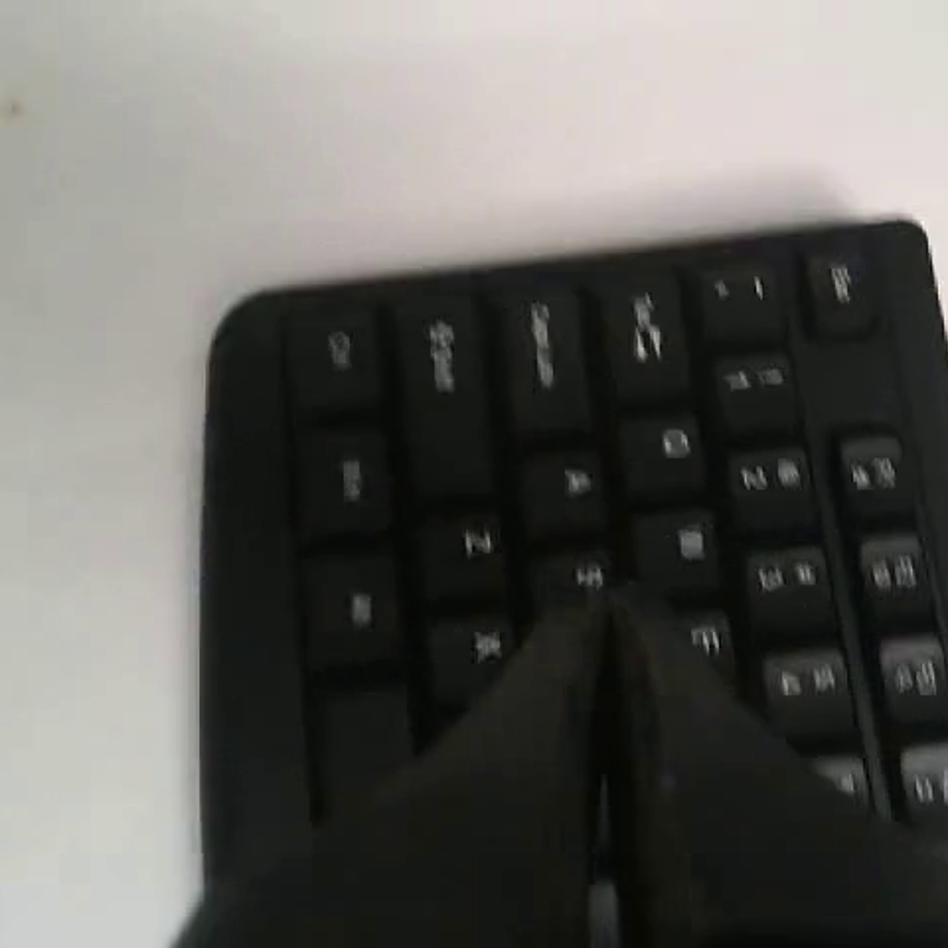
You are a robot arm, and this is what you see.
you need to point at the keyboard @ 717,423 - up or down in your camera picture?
Up.

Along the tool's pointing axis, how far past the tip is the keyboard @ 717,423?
6.7 cm.

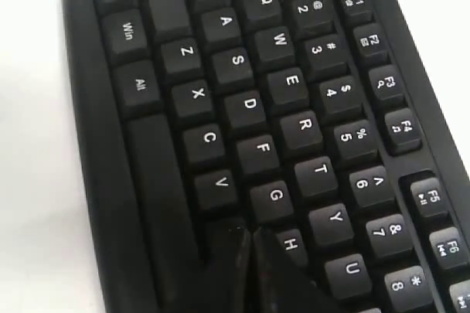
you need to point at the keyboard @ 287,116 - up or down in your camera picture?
Up.

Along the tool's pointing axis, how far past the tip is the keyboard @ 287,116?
4.7 cm.

